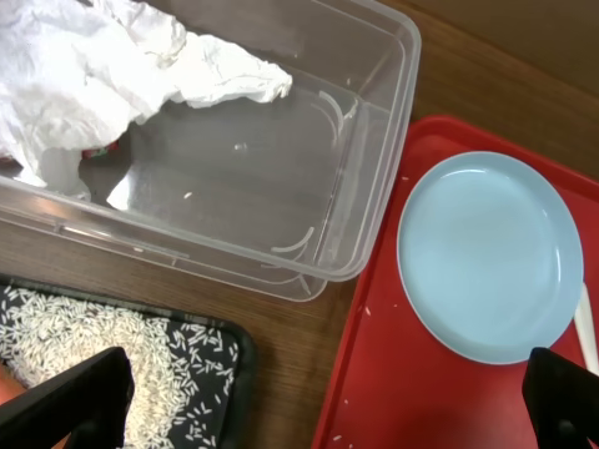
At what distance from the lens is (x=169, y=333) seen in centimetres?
30.1

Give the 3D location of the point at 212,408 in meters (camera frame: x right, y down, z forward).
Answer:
(-0.062, 0.133, 0.297)

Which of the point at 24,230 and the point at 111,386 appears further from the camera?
the point at 24,230

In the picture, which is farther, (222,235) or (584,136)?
(584,136)

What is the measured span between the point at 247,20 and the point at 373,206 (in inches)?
7.25

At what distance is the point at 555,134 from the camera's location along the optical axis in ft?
1.315

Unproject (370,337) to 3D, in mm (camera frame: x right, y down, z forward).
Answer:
(58, 92, 326)

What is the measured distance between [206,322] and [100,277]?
0.082m

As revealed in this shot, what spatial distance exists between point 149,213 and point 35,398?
0.824 ft

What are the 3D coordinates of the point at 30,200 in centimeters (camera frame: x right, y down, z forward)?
(-18.8, -1.7, 29.9)

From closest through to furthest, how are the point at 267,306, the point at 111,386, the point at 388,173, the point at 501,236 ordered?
the point at 111,386 < the point at 388,173 < the point at 267,306 < the point at 501,236

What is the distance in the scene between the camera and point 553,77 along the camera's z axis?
0.415 m

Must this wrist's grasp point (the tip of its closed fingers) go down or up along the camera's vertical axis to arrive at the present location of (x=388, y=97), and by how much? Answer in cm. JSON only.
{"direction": "up", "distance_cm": 12.3}

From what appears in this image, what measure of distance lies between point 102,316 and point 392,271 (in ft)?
0.731

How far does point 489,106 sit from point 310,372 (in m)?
0.307

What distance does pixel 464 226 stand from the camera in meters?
0.356

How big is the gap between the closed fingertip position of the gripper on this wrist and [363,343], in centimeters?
24.2

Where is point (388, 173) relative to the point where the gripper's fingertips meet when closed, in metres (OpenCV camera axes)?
(0.048, -0.065, 0.151)

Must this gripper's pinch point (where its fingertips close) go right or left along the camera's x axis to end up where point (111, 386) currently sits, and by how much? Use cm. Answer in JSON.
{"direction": "left", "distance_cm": 4.8}

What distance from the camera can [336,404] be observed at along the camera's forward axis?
311 mm

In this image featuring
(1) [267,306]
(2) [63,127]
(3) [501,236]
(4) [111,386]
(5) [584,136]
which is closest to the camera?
(4) [111,386]

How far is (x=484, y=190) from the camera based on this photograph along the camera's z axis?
366mm

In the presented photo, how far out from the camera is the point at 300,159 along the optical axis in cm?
34.1

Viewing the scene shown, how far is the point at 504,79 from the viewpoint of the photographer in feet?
1.322

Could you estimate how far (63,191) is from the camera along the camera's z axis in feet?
0.929

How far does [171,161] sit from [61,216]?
0.085 meters

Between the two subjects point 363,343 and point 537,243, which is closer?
point 363,343
